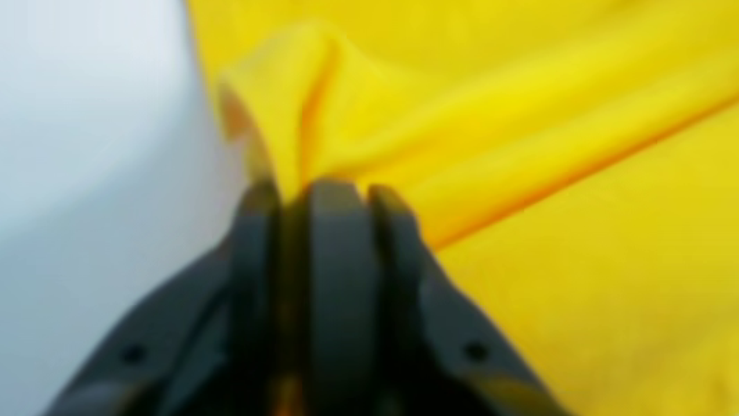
<question>What's the distance from my viewpoint to the spot at pixel column 122, row 194 in centimetres? Number only.</question>
<answer>31.1</answer>
<question>Given 17cm, is the spot at pixel column 151, row 196 nearer the camera than that?</question>
<answer>no</answer>
<question>What's the camera depth reading for the spot at pixel column 107, row 401 in centimetres? Number only.</question>
<answer>7.4</answer>
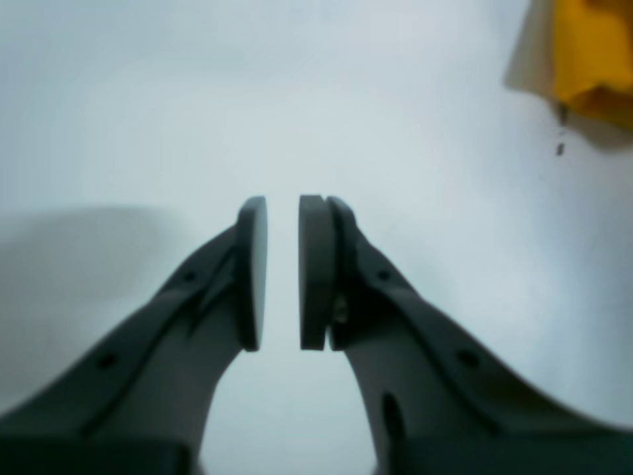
<question>What's the distance from my viewpoint to the spot at pixel column 376, row 270 in centimetres? Number only.</question>
<answer>8.8</answer>
<question>Given 10cm, is the spot at pixel column 15, row 109 nearer the camera than that?</question>
<answer>no</answer>
<question>What's the camera depth reading for the spot at pixel column 405, row 380 in centimetres? Number only.</question>
<answer>7.1</answer>
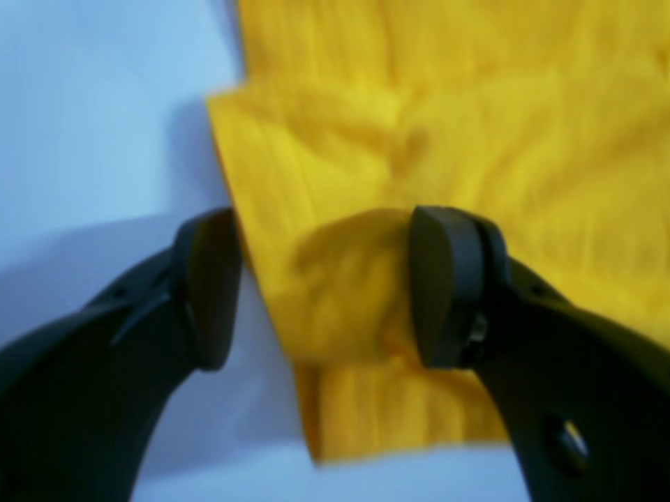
<question>What's the distance from my viewpoint to the spot at pixel column 40, row 237 in centimetres? Number only.</question>
<answer>12.4</answer>
<question>Given 20cm, is the spot at pixel column 585, row 153 nearer the camera than that?</question>
<answer>yes</answer>
<question>What's the camera depth reading for the spot at pixel column 257, row 431 in centimetres? Number only.</question>
<answer>14.0</answer>
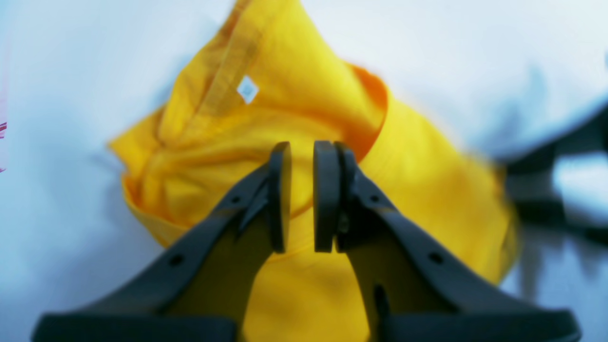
<question>What's the distance from my viewpoint to the spot at pixel column 497, row 83 in centimetres? Number only.</question>
<answer>19.8</answer>
<question>Given 40cm, is the spot at pixel column 29, row 246 nearer the camera than that?</question>
<answer>yes</answer>
<question>What's the camera depth reading for the spot at pixel column 532, row 240 in centimetres? Number only.</question>
<answer>17.4</answer>
